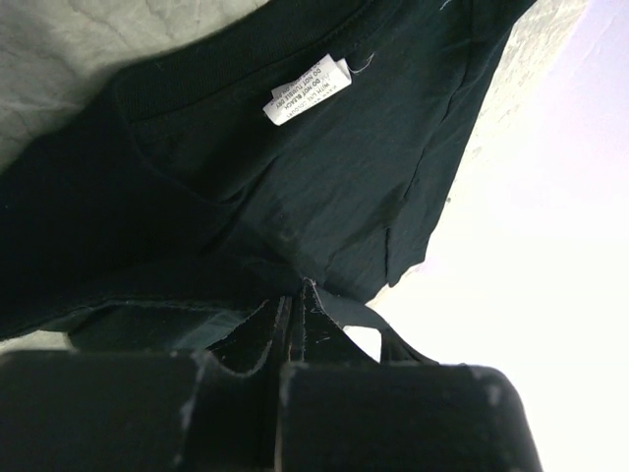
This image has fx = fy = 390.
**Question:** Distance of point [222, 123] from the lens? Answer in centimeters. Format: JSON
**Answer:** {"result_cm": 14.0}

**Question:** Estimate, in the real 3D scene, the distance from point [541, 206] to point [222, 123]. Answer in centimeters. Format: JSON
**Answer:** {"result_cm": 54.6}

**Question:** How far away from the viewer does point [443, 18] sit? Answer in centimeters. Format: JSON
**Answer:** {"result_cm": 17.7}

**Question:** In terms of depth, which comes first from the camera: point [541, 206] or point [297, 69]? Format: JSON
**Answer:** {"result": "point [297, 69]"}

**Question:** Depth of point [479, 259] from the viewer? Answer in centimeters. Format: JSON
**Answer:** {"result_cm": 78.4}

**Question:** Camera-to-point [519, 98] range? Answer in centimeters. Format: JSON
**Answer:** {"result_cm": 42.5}

